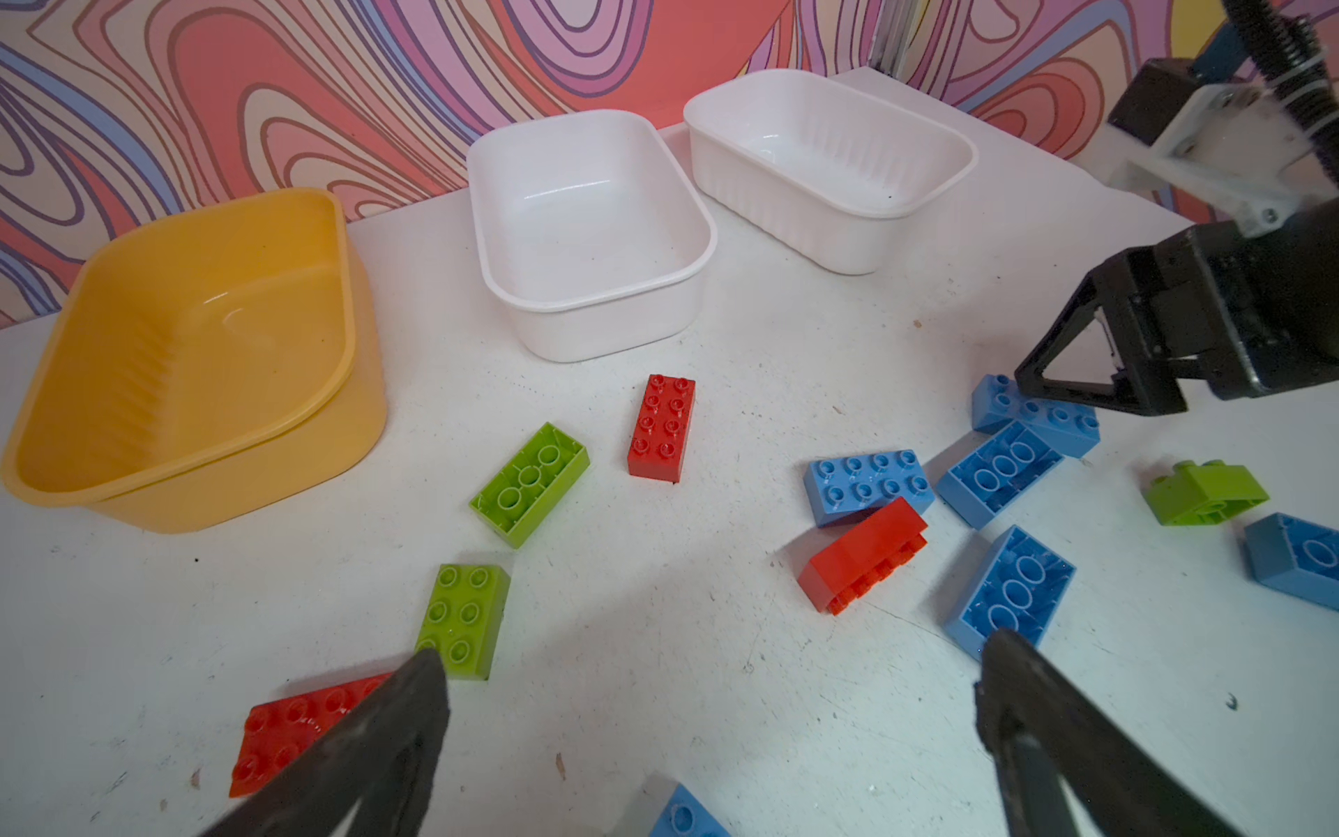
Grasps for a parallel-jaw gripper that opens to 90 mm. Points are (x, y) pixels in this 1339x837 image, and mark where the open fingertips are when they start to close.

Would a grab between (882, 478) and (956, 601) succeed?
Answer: No

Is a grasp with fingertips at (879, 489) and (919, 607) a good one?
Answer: Yes

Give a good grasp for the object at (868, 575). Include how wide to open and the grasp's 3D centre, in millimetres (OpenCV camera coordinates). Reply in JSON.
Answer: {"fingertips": [[829, 527], [892, 606]], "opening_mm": 47, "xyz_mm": [101, 78, 254]}

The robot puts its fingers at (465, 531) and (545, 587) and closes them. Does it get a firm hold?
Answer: No

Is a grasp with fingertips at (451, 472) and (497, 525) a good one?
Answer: No

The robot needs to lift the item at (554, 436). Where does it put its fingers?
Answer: [[477, 472], [567, 548]]

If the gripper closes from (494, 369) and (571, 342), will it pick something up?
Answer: No

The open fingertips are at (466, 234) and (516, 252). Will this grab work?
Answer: No

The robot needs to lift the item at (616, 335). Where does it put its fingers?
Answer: [[457, 245], [523, 241]]

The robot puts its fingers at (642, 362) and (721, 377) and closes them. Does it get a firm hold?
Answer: No

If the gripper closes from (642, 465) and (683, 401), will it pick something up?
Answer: No

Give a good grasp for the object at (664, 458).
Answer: [[624, 425], [704, 438]]

